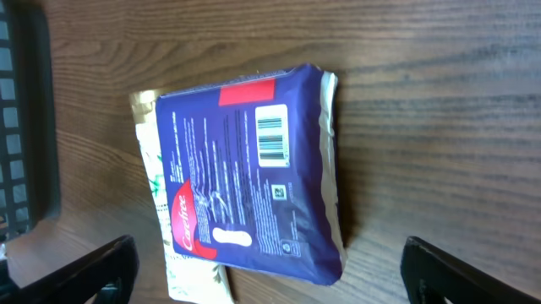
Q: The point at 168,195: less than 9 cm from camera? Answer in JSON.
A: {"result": false}
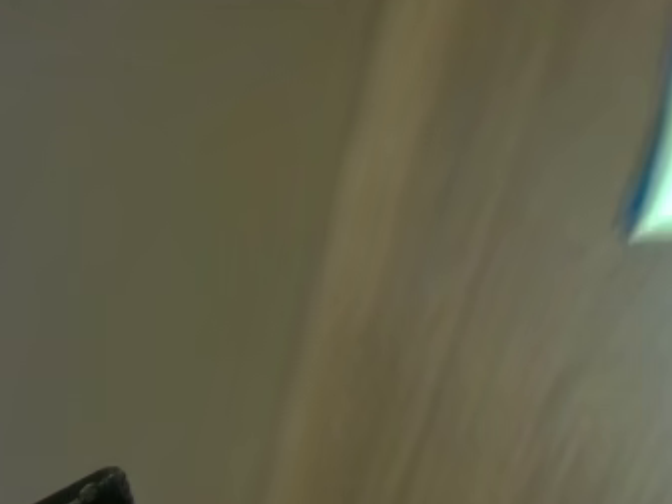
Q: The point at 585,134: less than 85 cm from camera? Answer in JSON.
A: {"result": true}
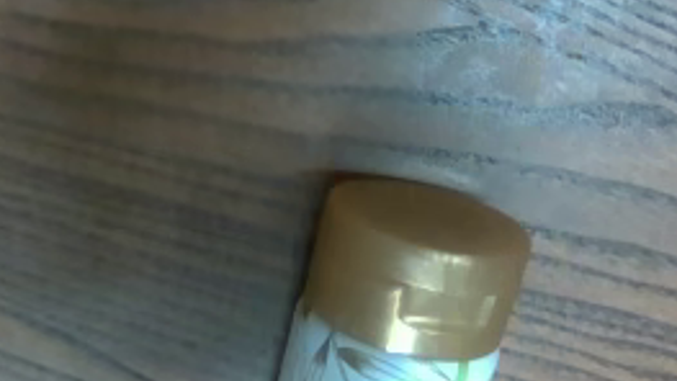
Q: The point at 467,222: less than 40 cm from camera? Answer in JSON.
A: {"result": true}
